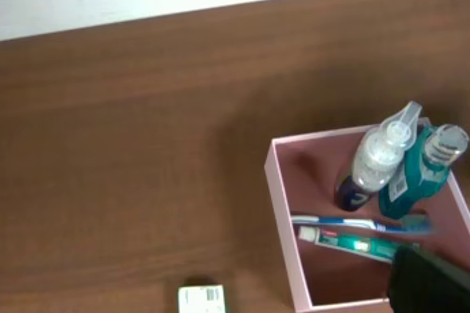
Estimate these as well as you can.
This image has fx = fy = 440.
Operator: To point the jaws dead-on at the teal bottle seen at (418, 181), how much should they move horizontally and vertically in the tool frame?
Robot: Aligning the claw with the teal bottle seen at (418, 181) in the gripper frame takes 0.244 m to the right and 0.192 m down.
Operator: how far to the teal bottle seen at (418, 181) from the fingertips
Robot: About 0.442 m from the teal bottle seen at (418, 181).
